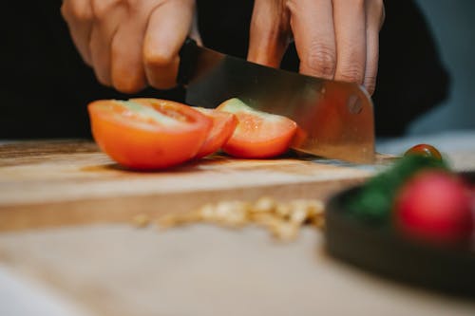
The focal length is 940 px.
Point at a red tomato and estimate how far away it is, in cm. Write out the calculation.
Pixel: (147, 131)
Opposite edges: (91, 126), (205, 137)
Size in the image = √((205 - 91)² + (137 - 126)²) = 115 px
Real size ≈ 6.5 cm
Depth = focal length × real size / size in the image = 940 × 6.5 / 115 = 53.1 cm
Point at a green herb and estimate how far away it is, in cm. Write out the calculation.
Pixel: (388, 188)
Opposite edges: (351, 214), (431, 158)
Size in the image = √((431 - 351)² + (214 - 158)²) = 98 px
Real size ≈ 4.3 cm
Depth = focal length × real size / size in the image = 940 × 4.3 / 98 = 41.2 cm
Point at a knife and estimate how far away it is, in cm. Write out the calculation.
Pixel: (287, 97)
Opposite edges: (180, 61), (372, 135)
Size in the image = √((372 - 180)² + (135 - 61)²) = 206 px
Real size ≈ 13.1 cm
Depth = focal length × real size / size in the image = 940 × 13.1 / 206 = 59.8 cm
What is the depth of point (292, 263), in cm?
40.6
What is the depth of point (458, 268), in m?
0.372
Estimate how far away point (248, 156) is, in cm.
59.4
